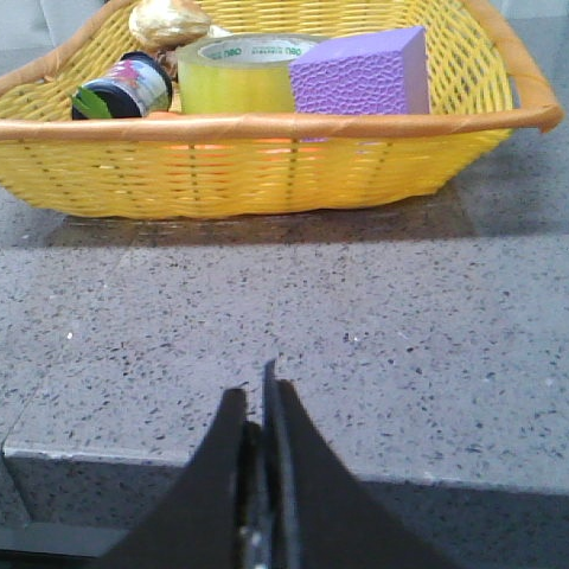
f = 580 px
From the camera's view, is the claim 'the small multicoloured roll at [125, 89] is not right of the purple block at [362, 74]' mistaken?

No

If the small multicoloured roll at [125, 89] were packed so it is in the same image column as the tape at [235, 74], would that mean pushing it right?

Yes

